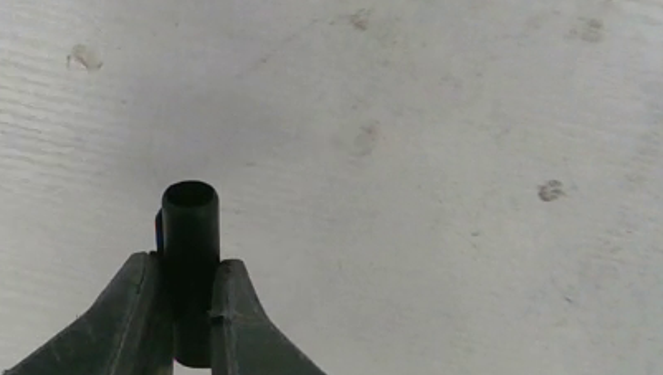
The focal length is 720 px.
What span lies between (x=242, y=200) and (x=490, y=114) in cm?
7.2

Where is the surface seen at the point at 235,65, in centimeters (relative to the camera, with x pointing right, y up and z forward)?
(-2.5, 3.2, 18.5)

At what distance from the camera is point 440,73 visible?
0.20 meters

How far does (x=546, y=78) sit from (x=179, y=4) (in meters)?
0.10

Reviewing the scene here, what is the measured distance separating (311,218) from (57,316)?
0.261 feet

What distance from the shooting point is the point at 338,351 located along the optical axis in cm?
22.4

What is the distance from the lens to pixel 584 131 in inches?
8.44

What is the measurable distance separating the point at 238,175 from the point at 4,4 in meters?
0.08

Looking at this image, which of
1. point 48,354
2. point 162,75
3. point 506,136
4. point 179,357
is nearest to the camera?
point 48,354

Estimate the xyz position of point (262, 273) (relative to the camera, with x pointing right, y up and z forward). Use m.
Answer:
(-0.021, -0.025, 0.209)

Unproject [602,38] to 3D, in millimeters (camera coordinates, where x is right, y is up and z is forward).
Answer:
(71, 40, 205)

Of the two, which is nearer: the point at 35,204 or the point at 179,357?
the point at 179,357

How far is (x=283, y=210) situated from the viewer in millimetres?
203

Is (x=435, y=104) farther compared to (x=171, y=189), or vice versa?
(x=435, y=104)

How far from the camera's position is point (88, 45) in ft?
0.57

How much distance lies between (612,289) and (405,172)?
0.08 meters

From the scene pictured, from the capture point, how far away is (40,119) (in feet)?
0.59

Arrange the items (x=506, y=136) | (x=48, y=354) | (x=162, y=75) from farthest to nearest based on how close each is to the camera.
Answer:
(x=506, y=136)
(x=162, y=75)
(x=48, y=354)

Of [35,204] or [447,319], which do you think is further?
[447,319]

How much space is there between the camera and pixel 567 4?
0.652 feet

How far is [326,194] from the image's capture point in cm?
20.4

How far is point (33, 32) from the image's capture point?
0.559 feet

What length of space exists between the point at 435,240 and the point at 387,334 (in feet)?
0.11
